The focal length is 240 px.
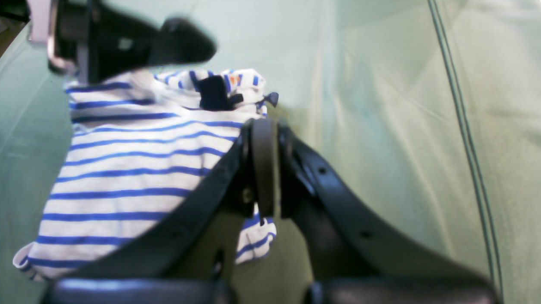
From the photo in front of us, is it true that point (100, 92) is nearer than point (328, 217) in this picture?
No

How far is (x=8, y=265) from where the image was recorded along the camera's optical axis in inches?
9.49

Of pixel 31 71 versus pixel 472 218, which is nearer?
pixel 472 218

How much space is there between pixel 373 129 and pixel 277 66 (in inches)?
6.00

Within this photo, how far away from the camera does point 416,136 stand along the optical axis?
0.22m

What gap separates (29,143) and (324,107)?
0.41m

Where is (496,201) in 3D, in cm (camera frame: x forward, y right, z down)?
(18.2, 17.8, 3.9)

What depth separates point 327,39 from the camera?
1.061ft

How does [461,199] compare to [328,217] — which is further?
[461,199]

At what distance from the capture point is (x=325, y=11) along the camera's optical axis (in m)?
0.36

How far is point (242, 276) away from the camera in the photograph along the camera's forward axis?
0.19 metres

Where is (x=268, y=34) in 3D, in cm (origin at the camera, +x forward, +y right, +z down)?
(35.5, -0.3, -17.6)

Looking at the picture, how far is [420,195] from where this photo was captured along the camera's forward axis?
0.20 meters

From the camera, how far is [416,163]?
210mm

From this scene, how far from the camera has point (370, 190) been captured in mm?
208

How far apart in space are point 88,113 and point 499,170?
0.37 m
